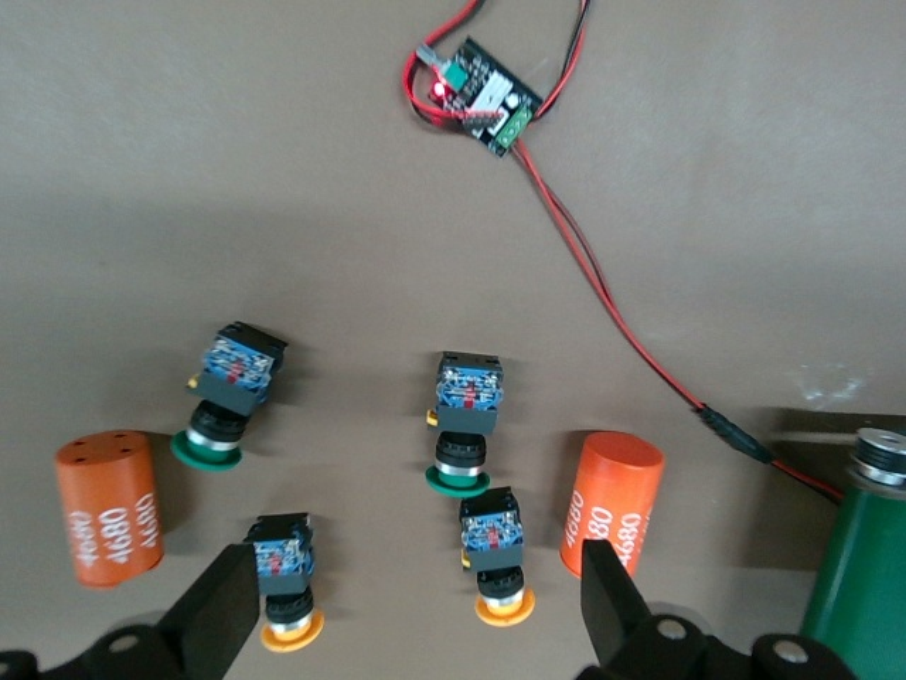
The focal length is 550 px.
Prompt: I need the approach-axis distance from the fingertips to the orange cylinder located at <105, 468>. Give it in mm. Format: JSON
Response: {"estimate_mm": 133}

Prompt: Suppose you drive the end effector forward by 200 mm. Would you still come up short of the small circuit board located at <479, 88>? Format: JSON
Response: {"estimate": false}

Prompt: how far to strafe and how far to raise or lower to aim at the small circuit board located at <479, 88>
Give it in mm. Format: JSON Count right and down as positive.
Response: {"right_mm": 21, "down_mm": -179}

